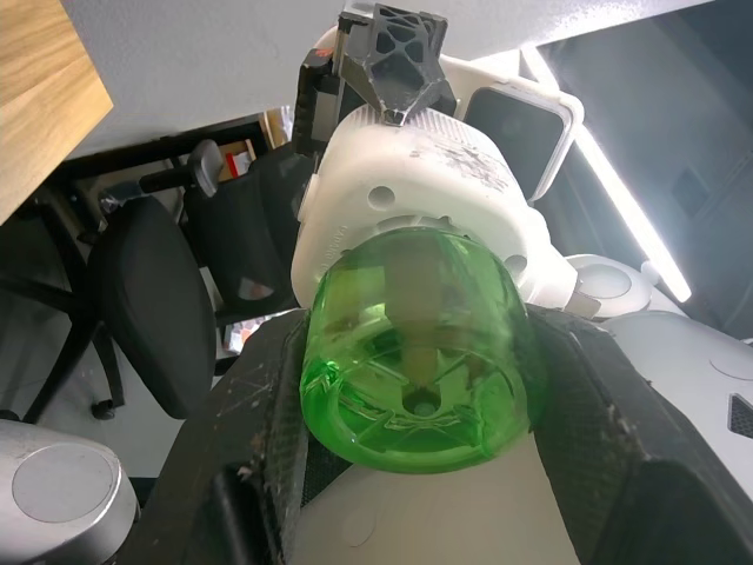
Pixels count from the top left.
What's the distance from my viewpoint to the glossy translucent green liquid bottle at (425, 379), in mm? 78 millimeters
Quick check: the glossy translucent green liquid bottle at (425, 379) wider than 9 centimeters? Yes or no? no
